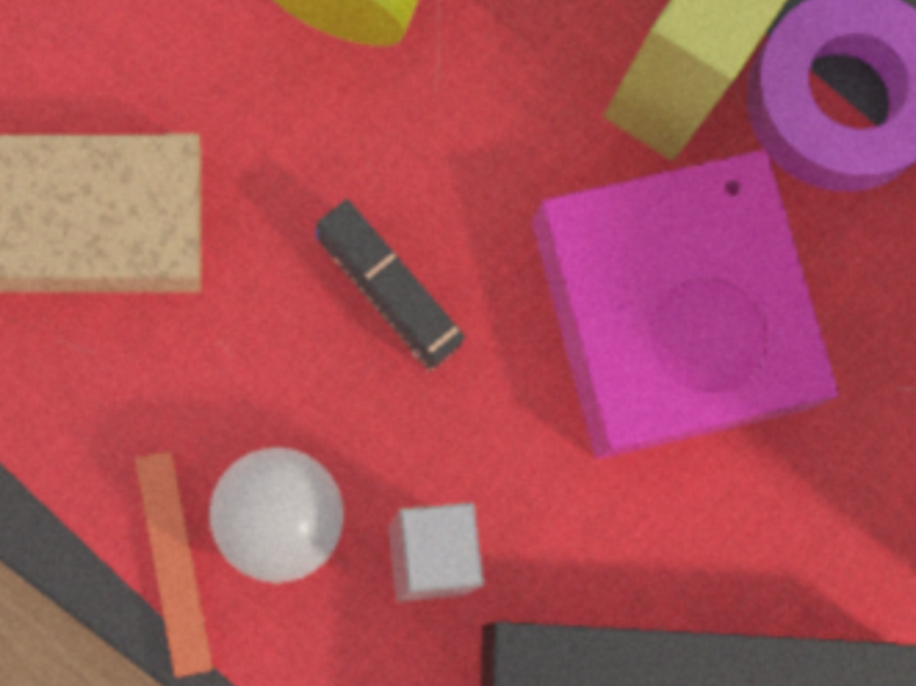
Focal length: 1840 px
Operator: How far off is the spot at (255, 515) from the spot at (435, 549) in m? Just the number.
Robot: 0.055
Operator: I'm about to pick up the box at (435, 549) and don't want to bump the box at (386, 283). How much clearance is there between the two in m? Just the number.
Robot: 0.047
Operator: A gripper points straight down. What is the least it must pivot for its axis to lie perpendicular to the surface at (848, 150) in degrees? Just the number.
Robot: 0
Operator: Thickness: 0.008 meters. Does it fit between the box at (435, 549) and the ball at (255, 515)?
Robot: yep
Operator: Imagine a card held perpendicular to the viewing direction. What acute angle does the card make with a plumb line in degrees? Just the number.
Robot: 78
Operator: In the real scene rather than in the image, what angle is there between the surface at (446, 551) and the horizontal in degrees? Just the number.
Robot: 0
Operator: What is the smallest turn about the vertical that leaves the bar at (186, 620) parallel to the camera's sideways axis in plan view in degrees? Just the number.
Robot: 78
